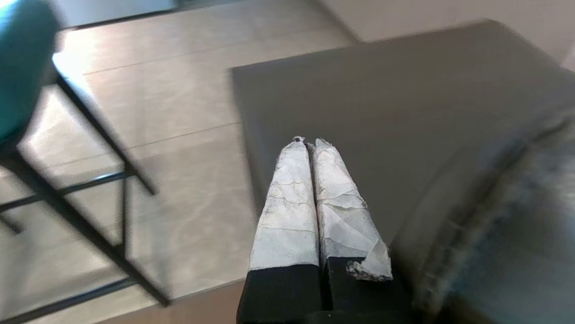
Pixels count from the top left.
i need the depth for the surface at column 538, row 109 It's 37.9 cm away.
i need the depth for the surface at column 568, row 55 It's 67.0 cm away.
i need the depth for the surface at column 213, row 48 It's 169.3 cm away.
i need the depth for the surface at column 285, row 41 It's 171.4 cm away.
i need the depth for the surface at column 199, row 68 It's 156.9 cm away.
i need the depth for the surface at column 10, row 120 It's 41.6 cm away.
